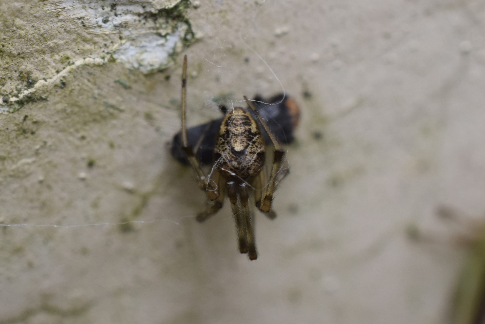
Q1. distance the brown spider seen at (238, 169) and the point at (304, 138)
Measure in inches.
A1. The distance is about 0.3 inches.

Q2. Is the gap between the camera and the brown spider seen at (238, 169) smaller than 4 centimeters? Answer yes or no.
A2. yes

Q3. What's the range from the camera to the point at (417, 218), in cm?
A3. Looks like 2.6 centimeters.

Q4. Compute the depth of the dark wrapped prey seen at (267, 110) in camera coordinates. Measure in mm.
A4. 20 millimeters, roughly.

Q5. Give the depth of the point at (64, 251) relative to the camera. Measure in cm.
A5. Estimated at 2.1 centimeters.

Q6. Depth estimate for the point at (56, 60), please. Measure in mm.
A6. Roughly 18 millimeters.

